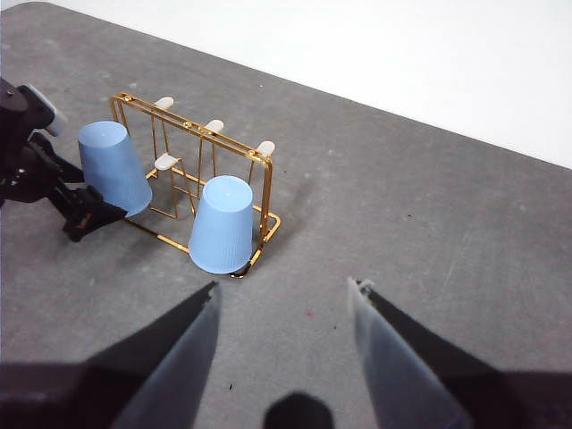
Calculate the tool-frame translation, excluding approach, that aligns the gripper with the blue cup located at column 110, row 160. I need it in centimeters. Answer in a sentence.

Aligning the claw with the blue cup located at column 110, row 160 in the gripper's own frame takes 21.1 cm to the left and 4.0 cm down.

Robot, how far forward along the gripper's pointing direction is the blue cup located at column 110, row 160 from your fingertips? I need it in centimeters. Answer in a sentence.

The fingertips would draw even with the blue cup located at column 110, row 160 after a forward move of 34.5 cm.

